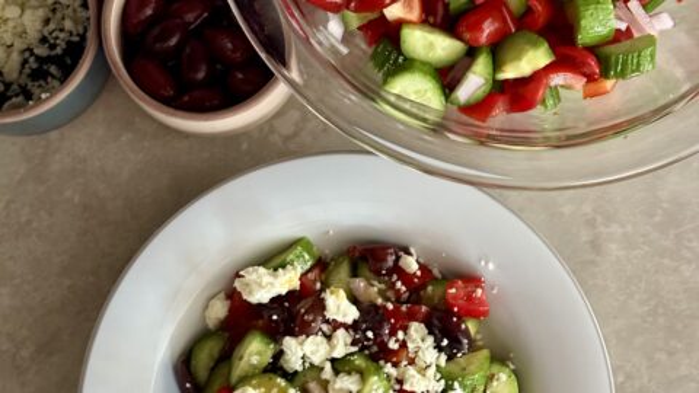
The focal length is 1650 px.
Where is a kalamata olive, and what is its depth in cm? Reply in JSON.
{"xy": [201, 99], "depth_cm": 81.5}
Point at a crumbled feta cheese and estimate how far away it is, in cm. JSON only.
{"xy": [267, 283], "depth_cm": 81.9}
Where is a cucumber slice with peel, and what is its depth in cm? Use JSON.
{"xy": [430, 45], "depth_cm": 71.0}
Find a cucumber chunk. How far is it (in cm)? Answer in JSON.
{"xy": [628, 57], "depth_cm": 71.5}
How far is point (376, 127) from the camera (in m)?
0.724
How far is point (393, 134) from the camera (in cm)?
72.2
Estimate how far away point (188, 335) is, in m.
0.844
